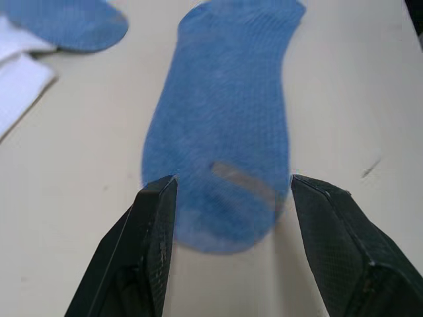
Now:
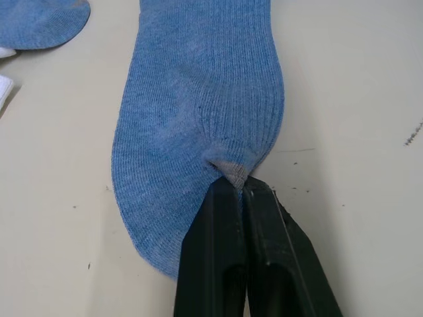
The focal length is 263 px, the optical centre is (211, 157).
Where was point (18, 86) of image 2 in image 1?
[57, 79]
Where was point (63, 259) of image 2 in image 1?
[88, 225]
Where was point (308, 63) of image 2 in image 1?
[303, 105]
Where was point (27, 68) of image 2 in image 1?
[65, 64]
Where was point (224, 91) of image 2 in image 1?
[238, 115]
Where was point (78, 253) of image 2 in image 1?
[102, 221]
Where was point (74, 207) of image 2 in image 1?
[101, 185]
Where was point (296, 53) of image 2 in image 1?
[295, 97]
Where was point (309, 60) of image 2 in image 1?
[304, 103]
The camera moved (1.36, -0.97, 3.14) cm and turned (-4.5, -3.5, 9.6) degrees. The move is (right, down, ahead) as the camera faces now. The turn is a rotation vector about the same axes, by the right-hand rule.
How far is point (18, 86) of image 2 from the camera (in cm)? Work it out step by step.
Same point in image 1: (57, 79)
Lens distortion: small
Corrected for the turn = (57, 79) rotated by (4.5, 3.5, -9.6) degrees = (62, 85)
Shift in x = 62 - 18 = 44 px
Pixels from centre = 62 - 211 = -149 px
Depth = (focal length * move right - pixels from centre * move ahead) / shift = (263 * 1.36 - (-149) * 3.14) / 44 = (357.68 - (-467.86)) / 44 = 825.54 / 44 = 18.8 cm
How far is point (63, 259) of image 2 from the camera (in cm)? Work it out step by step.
Same point in image 1: (88, 225)
Lens distortion: small
Corrected for the turn = (88, 225) rotated by (4.5, 3.5, -9.6) degrees = (120, 219)
Shift in x = 120 - 63 = 57 px
Pixels from centre = 120 - 211 = -91 px
Depth = (focal length * move right - pixels from centre * move ahead) / shift = (263 * 1.36 - (-91) * 3.14) / 57 = (357.68 - (-285.74)) / 57 = 643.42 / 57 = 11.3 cm
